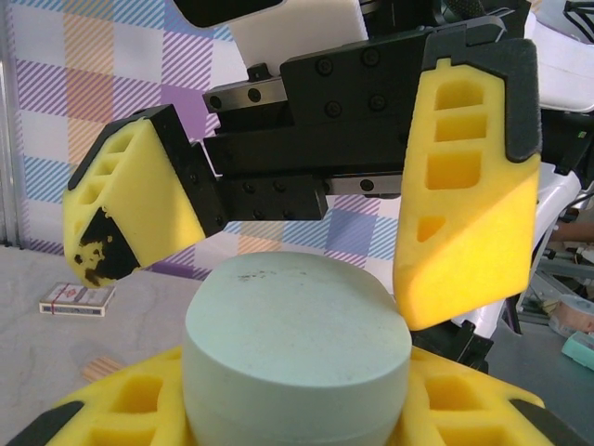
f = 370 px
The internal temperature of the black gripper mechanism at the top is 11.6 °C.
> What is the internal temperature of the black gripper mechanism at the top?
The internal temperature of the black gripper mechanism is 11.6 °C.
> How far is the smooth mint-green pebble-shaped charging case at (297, 345) from pixel (320, 84)? Measure in centimeters. Round it. Format: JSON
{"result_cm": 10}
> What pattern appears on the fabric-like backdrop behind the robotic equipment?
The backdrop has a multicoloured plaid pattern with striped, hatched squares on white.
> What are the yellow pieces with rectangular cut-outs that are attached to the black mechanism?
They are the fingers of a robotic gripper.
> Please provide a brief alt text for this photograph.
A rounded pale green object is held in the foreground while another robotic gripper with yellow fingers reaches in above it.
> Estimate the distance between the camera and pixel (29, 364). Measure in centimeters. Round it. Format: JSON
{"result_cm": 44}
